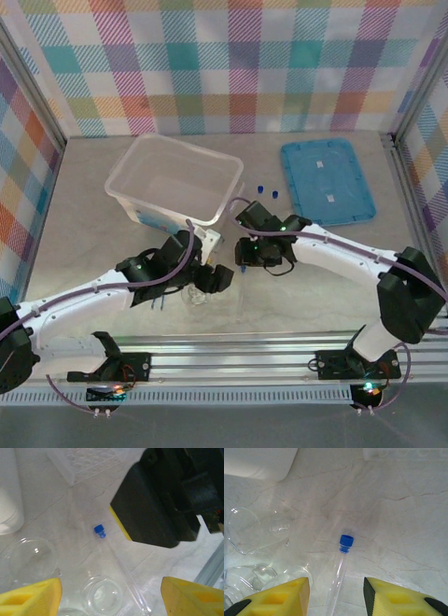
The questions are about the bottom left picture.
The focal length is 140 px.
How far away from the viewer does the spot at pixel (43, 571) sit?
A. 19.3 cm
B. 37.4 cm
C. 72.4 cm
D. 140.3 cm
A
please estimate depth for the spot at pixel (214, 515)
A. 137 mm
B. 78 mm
B
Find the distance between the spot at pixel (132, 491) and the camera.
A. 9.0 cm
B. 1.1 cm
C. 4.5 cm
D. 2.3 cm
A
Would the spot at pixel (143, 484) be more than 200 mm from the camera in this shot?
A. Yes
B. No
B
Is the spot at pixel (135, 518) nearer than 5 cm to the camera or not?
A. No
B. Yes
A
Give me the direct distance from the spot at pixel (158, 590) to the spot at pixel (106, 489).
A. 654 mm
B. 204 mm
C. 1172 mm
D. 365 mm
B
